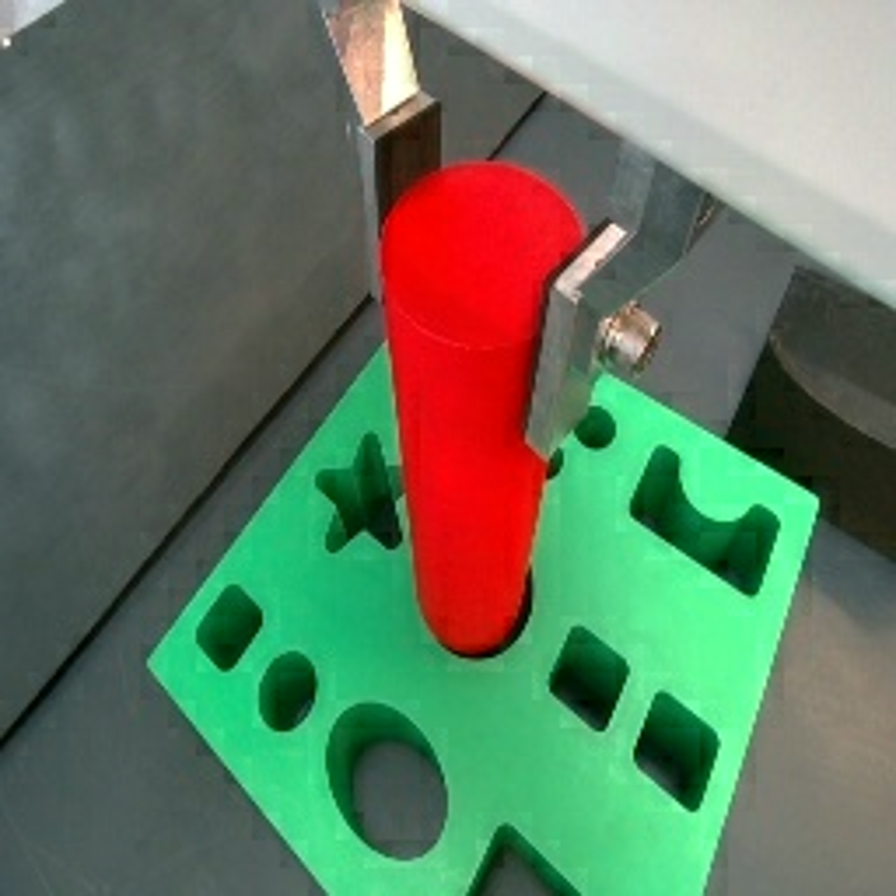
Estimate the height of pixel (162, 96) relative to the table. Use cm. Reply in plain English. It's 12.8 centimeters up.
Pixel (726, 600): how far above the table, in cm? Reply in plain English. It's 5.1 centimeters up.
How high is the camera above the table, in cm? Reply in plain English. It's 28.8 centimeters up.
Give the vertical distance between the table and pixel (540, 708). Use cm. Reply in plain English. Its height is 5.1 centimeters.
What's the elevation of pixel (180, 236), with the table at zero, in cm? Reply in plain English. It's 8.1 centimeters up.
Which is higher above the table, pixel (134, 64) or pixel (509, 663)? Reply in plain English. Pixel (134, 64) is higher.
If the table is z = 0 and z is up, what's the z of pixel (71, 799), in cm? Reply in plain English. It's 0.0 centimeters up.
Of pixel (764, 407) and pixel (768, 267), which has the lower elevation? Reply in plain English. It's pixel (768, 267).
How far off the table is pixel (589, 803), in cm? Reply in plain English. It's 5.2 centimeters up.
